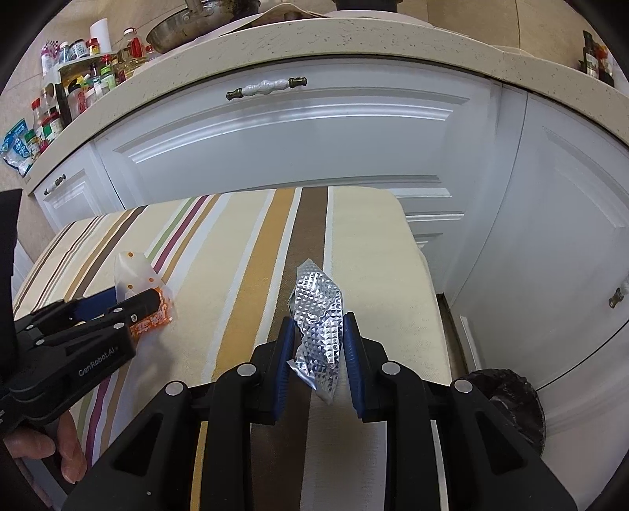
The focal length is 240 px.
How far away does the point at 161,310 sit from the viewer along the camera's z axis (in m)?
0.157

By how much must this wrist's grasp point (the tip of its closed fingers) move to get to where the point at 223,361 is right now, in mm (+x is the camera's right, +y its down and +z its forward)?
(-59, 24, 4)

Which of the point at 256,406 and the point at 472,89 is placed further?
the point at 472,89

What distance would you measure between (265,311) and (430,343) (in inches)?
4.29

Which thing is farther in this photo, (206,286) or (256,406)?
(206,286)

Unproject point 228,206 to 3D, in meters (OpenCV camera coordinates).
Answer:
(-0.103, -0.066, 0.260)

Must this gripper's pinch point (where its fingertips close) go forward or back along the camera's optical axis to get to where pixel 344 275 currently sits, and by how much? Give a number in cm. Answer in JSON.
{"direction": "forward", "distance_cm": 4.4}

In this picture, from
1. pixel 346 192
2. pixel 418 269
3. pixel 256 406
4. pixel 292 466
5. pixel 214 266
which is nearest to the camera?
pixel 256 406

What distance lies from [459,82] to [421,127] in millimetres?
118

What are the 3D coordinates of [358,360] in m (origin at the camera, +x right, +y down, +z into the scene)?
(0.015, 0.036, 0.083)

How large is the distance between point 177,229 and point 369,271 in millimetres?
216

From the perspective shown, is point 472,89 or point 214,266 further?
point 472,89

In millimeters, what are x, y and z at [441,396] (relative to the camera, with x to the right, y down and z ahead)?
(43, 46, 66)

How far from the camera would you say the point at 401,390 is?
65 mm

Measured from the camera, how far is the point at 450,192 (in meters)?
0.434

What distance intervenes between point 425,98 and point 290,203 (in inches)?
11.58

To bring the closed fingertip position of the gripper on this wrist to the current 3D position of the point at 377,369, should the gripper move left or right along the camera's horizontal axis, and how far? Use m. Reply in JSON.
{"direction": "right", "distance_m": 0.020}

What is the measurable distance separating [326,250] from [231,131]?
28.8 cm

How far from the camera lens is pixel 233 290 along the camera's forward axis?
173mm

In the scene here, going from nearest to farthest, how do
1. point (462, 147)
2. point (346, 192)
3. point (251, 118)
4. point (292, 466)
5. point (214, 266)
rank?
point (292, 466) → point (214, 266) → point (346, 192) → point (251, 118) → point (462, 147)

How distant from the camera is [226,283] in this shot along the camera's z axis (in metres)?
0.178

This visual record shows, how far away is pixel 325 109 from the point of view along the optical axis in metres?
0.319

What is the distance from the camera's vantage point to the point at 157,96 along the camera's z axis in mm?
250

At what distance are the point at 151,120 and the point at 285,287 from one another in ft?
1.285

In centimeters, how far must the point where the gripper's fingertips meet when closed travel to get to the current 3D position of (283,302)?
4.2

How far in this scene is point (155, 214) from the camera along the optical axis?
27.8 centimetres

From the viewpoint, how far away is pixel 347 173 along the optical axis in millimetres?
402
